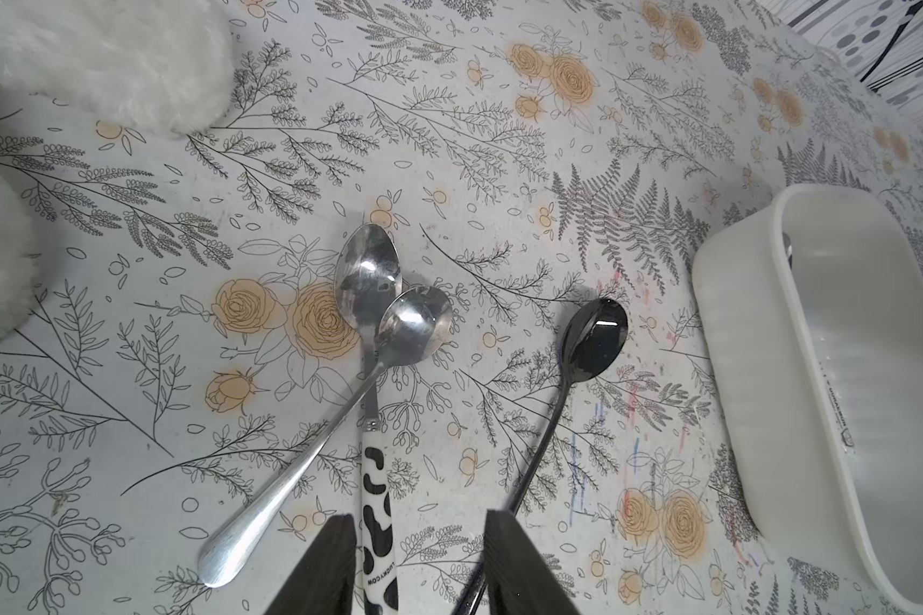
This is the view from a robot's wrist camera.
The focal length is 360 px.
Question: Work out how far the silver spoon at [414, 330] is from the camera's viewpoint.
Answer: ~7.1 in

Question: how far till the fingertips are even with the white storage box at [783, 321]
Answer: ~5.3 in

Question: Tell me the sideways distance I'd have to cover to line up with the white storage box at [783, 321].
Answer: 8.8 in to the right

